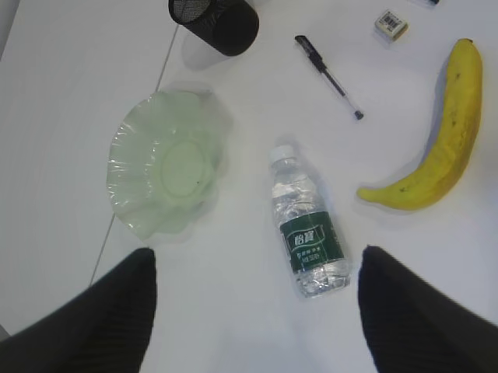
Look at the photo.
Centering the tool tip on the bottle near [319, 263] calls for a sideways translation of 70 mm to the right.
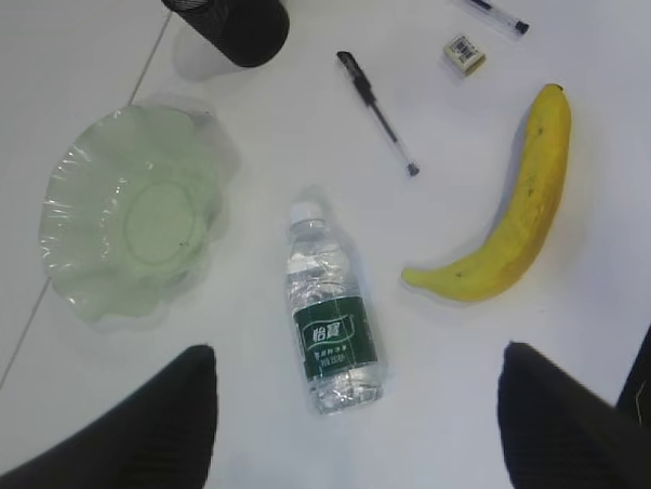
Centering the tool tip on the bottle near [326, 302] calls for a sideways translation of 21 mm to the left.
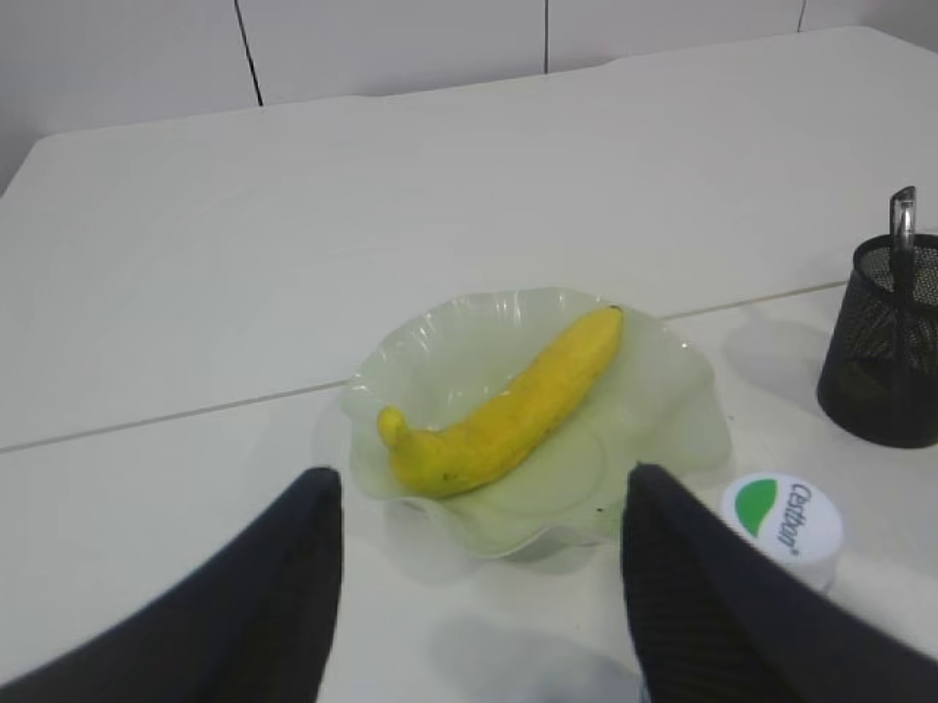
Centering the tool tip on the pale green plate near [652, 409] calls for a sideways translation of 108 mm to the right.
